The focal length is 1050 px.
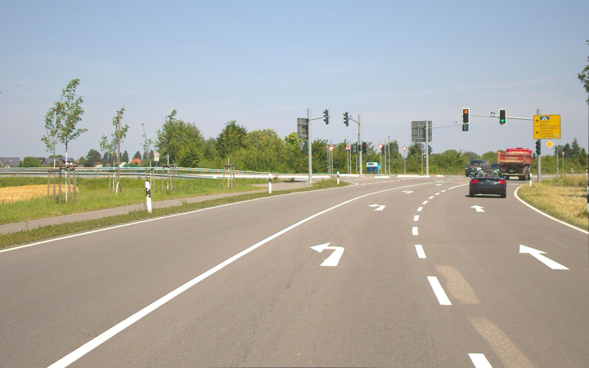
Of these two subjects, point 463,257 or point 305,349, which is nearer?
point 305,349

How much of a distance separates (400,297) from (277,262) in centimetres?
452

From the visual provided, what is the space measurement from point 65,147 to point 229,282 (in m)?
44.4

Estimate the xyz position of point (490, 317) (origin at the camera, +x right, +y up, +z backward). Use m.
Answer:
(2.00, -1.38, -10.65)

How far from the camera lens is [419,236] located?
22920 millimetres

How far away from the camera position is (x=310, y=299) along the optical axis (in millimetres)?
12024

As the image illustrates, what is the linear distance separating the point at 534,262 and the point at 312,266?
367 centimetres

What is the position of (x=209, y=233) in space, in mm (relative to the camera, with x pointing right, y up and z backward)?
(-1803, -1158, -22808)

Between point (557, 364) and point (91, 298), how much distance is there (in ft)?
18.5

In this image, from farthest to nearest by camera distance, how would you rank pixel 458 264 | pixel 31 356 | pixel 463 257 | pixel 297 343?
pixel 463 257 → pixel 458 264 → pixel 297 343 → pixel 31 356

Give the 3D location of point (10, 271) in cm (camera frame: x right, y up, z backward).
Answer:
(-392, -127, -1465)

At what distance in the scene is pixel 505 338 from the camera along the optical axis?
936 cm

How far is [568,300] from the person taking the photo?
12182 mm

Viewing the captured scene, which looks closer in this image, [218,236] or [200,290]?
[200,290]

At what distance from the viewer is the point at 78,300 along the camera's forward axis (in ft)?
38.1

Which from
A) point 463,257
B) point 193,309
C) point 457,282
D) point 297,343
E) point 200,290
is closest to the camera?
point 297,343

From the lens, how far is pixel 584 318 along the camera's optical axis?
35.3ft

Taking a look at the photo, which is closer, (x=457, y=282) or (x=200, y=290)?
(x=200, y=290)

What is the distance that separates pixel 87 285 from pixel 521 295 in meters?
5.32

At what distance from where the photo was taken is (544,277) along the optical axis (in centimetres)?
1471

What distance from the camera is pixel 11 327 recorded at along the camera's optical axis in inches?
379

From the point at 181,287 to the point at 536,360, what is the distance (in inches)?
229

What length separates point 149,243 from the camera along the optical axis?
65.2 feet
